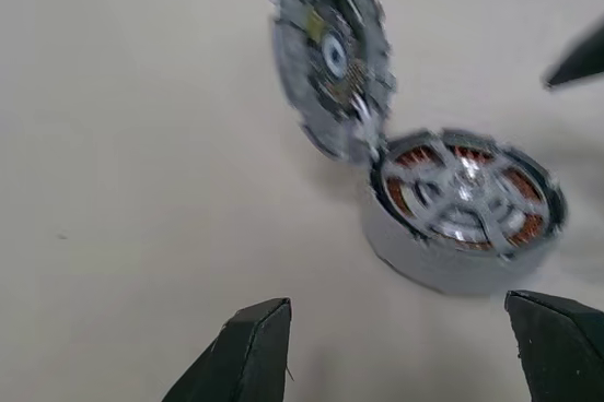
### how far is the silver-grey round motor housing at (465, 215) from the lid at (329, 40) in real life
8.9 cm

